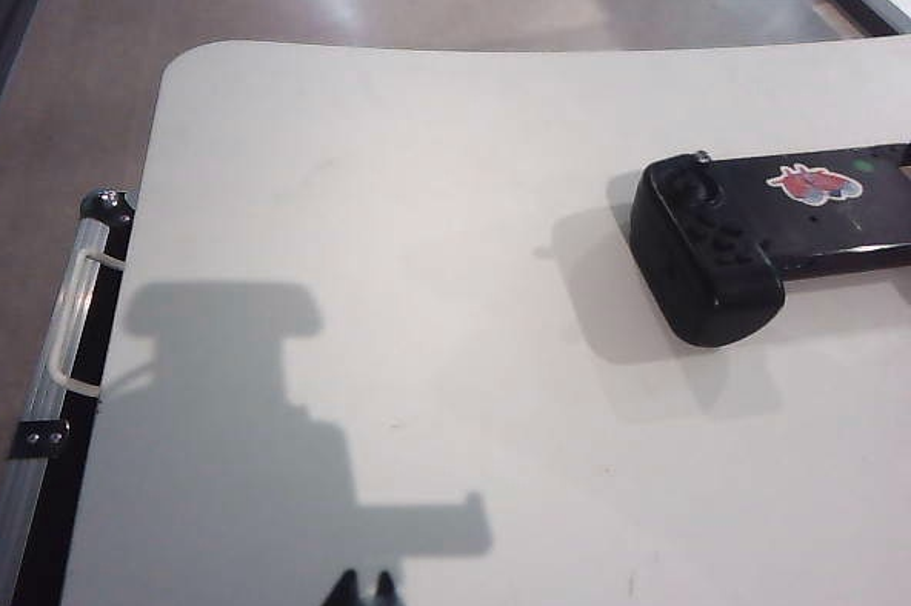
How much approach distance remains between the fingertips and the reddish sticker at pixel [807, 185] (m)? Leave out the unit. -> 0.309
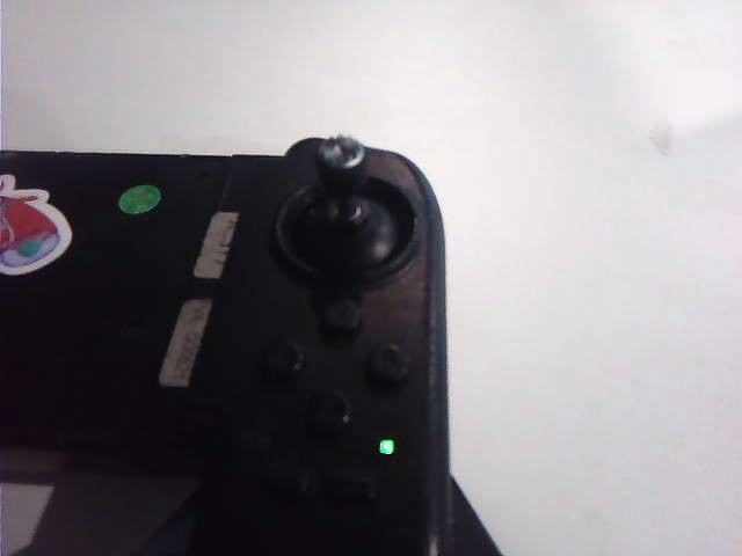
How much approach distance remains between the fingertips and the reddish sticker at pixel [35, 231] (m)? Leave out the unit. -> 0.050
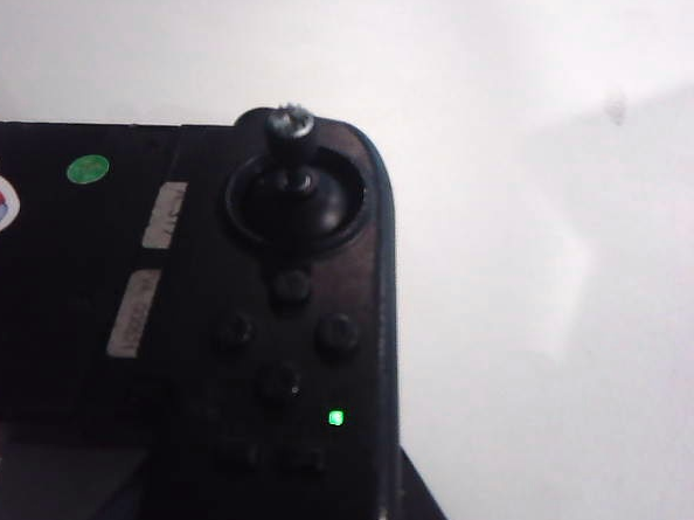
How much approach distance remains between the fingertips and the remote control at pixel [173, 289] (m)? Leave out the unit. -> 0.017
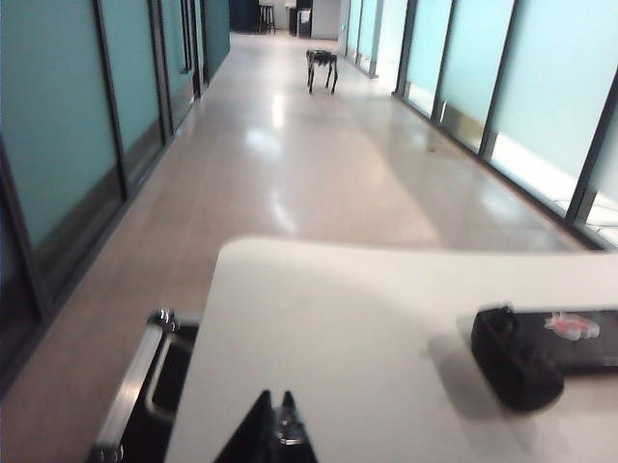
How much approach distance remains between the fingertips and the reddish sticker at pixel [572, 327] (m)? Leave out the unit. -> 0.278
